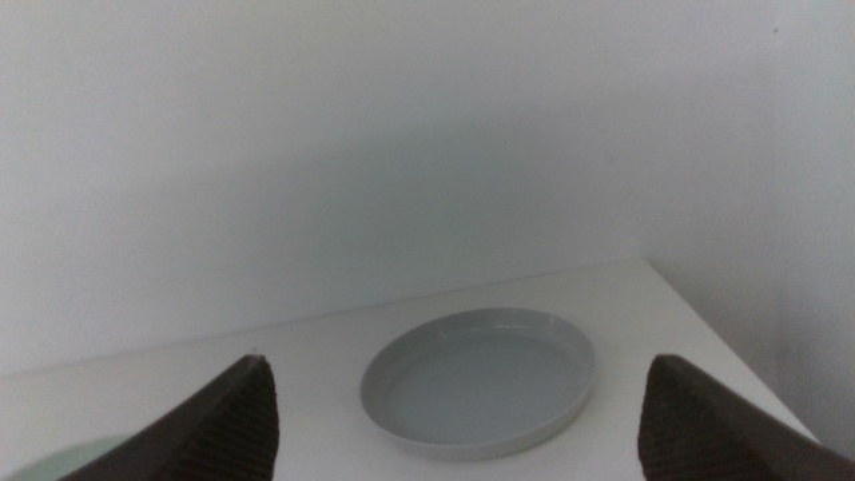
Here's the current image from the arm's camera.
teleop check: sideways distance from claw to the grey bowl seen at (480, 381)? 1.4 in to the right
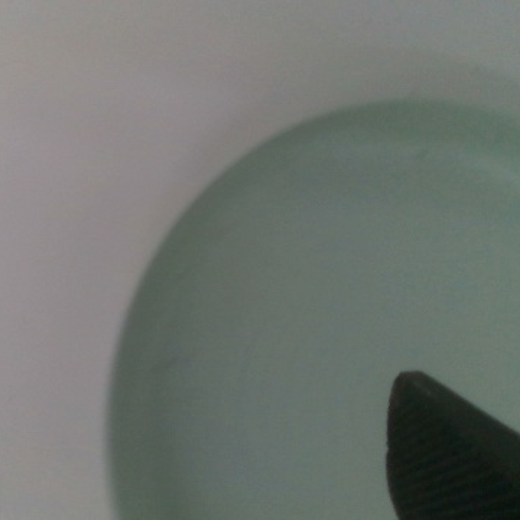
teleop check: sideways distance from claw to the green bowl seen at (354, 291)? 2.3 in to the right
